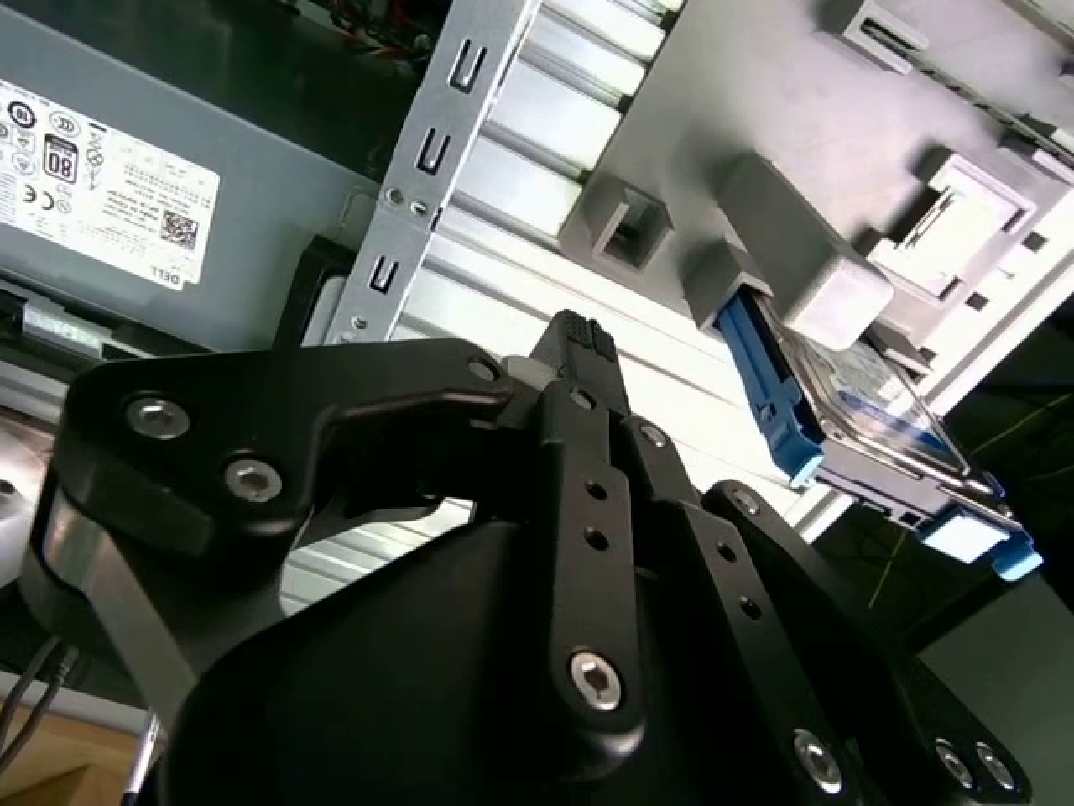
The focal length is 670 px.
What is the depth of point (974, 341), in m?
0.390
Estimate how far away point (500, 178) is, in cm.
34.4
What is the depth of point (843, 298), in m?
0.218
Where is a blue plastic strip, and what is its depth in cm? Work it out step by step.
Position in the image: (774, 395)
Edges: (748, 399), (794, 381)
Size in pixels = sqrt((794 - 748)**2 + (399 - 381)**2) = 49 px
Actual size ~ 2.1 cm
Depth = focal length * actual size / size in pixels = 670 * 2.1 / 49 = 28.7 cm
